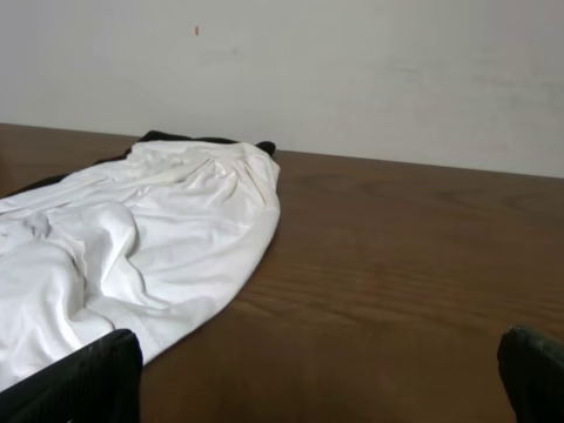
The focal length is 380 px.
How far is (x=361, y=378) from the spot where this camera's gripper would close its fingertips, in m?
0.202

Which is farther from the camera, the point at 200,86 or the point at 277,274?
the point at 200,86

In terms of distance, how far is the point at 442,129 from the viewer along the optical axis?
1.870ft

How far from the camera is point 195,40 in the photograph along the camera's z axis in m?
0.558

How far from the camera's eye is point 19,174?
1.711 ft

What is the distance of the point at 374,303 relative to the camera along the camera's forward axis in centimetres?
33.6

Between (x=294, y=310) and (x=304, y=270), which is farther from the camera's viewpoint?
(x=304, y=270)

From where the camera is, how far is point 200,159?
51.3 cm

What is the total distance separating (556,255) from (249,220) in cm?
35.0

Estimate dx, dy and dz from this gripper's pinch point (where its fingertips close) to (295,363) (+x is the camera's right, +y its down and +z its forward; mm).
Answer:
(1, 78, 186)

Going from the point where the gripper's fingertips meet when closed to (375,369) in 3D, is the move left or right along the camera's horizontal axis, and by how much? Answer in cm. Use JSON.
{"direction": "right", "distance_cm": 6.1}

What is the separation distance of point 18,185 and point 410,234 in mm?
478

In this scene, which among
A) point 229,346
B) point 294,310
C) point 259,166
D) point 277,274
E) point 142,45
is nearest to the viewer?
point 229,346

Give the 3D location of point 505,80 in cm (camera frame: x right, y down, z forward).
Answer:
(32.4, -19.0, 52.0)

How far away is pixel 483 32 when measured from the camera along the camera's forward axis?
0.494 metres

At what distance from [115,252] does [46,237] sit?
0.057 m

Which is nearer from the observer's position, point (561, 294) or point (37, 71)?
point (561, 294)

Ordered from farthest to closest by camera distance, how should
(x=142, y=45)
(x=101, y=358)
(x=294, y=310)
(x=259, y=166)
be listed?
1. (x=142, y=45)
2. (x=259, y=166)
3. (x=294, y=310)
4. (x=101, y=358)

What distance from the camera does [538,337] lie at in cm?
7.7

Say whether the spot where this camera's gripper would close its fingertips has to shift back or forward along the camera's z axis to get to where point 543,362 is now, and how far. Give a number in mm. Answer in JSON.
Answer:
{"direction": "back", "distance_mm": 23}

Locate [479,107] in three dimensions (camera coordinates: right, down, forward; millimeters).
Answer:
(297, -157, 544)

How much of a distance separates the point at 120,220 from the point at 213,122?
294 millimetres

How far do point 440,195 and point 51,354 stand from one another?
1.520 feet

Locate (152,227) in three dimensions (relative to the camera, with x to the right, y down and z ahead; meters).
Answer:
(-0.124, 0.015, 0.383)

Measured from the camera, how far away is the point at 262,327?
1.018 ft

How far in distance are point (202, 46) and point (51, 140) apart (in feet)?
0.913

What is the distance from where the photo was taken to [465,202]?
1.643ft
